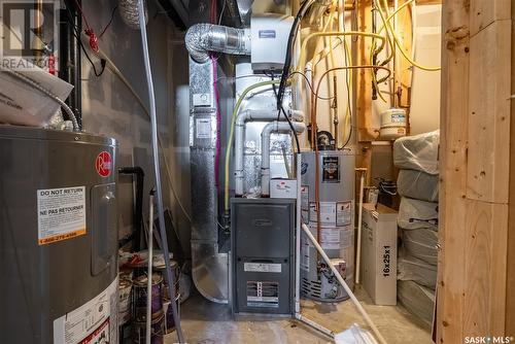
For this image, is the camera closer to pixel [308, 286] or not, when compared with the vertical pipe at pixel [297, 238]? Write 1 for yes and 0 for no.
0
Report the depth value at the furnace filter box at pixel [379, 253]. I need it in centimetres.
About 206.4 cm.
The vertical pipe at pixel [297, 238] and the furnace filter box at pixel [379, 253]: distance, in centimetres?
About 63.5 cm.
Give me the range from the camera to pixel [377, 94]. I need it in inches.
About 101.9 in.
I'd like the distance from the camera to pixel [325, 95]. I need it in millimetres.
About 2708 mm.
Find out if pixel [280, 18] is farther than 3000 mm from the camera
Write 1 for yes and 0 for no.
0
